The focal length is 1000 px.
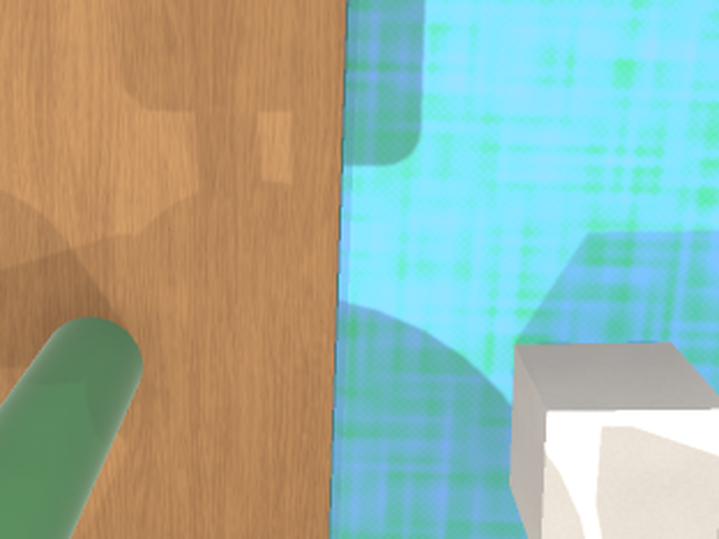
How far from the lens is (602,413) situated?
0.609 ft

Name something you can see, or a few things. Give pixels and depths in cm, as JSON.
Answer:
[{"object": "block", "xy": [616, 457], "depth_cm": 18.8}]

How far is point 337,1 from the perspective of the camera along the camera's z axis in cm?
80.8

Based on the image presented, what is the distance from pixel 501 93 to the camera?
0.20 metres

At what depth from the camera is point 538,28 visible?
0.20 metres

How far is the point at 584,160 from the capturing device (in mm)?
205

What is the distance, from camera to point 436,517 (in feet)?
0.75

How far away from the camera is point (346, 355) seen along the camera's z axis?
21.7 cm
